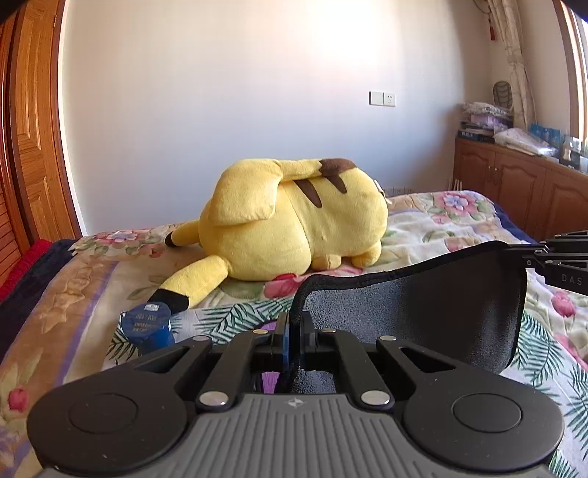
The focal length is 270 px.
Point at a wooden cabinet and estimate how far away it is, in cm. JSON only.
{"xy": [515, 184], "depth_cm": 107.7}
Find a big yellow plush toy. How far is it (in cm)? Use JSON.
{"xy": [294, 224], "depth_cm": 48.6}
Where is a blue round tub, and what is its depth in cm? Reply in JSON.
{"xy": [147, 327], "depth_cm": 27.4}
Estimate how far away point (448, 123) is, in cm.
142.5
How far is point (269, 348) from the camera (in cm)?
9.7
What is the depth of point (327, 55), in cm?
116.9
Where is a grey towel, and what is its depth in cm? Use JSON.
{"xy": [423, 305], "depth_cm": 17.4}
